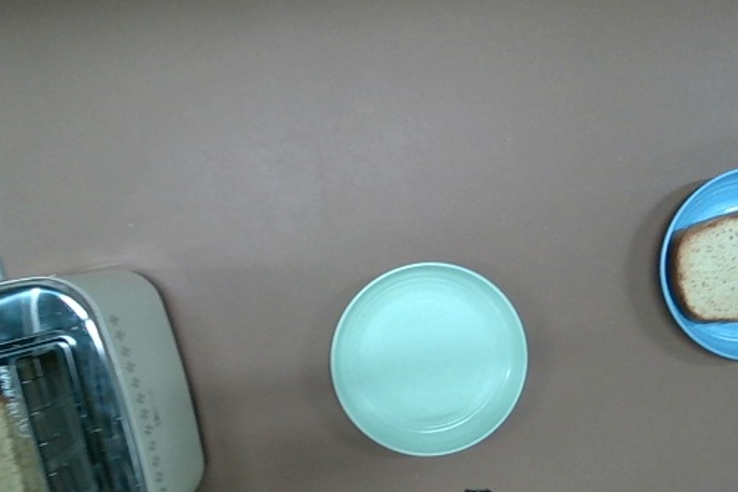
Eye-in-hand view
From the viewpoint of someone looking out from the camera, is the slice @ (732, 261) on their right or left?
right

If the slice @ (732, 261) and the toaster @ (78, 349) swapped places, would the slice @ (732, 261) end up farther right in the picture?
no

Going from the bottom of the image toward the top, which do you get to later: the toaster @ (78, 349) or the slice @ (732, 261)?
the slice

